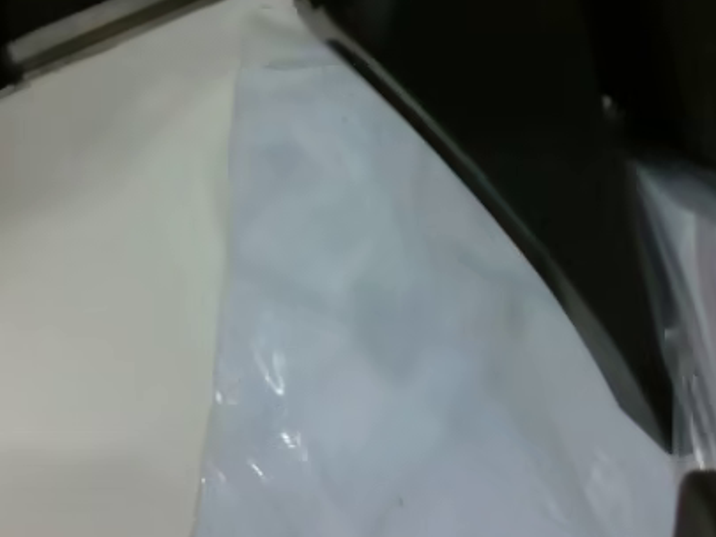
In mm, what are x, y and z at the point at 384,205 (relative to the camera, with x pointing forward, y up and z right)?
(325, 19, 8)

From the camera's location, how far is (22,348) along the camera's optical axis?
14.21 inches

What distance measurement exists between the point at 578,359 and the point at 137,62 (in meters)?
0.193

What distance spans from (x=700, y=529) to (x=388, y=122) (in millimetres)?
227

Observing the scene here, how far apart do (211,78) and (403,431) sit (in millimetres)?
144

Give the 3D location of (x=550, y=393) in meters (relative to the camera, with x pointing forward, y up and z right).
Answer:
(0.291, -0.034, 0.052)

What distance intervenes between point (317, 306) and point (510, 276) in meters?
0.059

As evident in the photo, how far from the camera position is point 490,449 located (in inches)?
11.49

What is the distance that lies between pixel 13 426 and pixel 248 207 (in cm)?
10.6

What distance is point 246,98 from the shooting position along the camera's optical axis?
358mm

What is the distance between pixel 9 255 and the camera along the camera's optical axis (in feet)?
1.233

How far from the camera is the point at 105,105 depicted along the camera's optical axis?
0.382 meters

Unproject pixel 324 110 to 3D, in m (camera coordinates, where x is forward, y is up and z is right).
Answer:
(0.343, 0.051, -0.011)

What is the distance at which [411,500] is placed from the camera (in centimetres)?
29.5

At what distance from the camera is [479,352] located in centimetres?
30.2

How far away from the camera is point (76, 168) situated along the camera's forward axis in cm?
37.8

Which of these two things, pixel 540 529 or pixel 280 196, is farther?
pixel 280 196

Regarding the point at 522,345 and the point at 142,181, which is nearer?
the point at 522,345

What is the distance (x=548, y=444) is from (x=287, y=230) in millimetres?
105

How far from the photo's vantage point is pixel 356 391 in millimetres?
311
